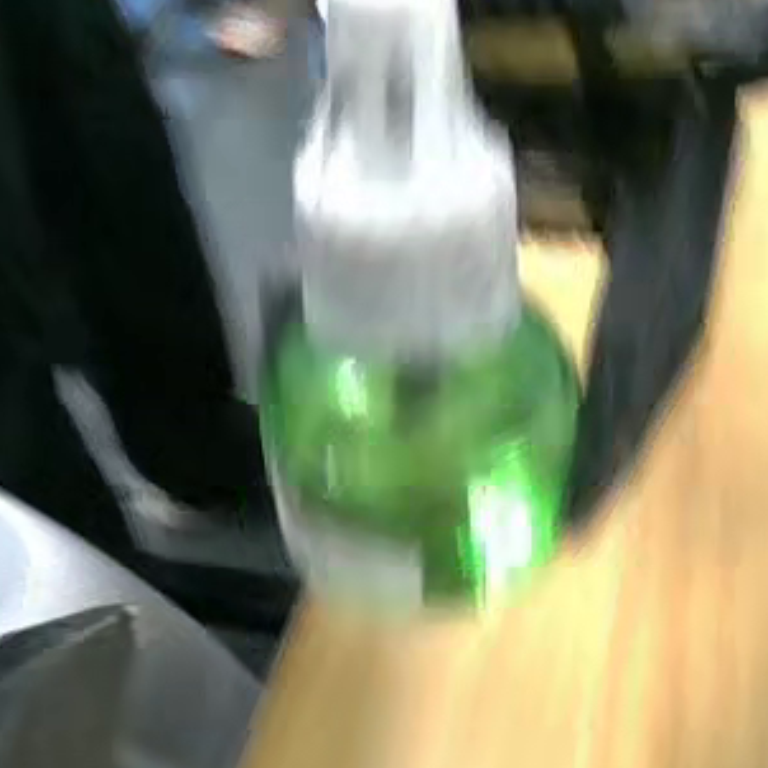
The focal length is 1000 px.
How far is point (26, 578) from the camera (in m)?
0.390
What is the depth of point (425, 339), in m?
0.121
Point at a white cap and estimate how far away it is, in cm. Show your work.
Location: (405, 181)
Edge pixels: (303, 146), (501, 136)
Span in the image = sqrt((501 - 303)^2 + (146 - 136)^2) = 198 px
Actual span: about 2.3 cm
Depth = focal length * actual span / span in the image = 1000 * 2.3 / 198 = 11.6 cm
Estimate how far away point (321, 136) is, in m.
0.111
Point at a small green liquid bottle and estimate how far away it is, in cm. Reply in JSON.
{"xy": [418, 387], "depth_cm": 12.5}
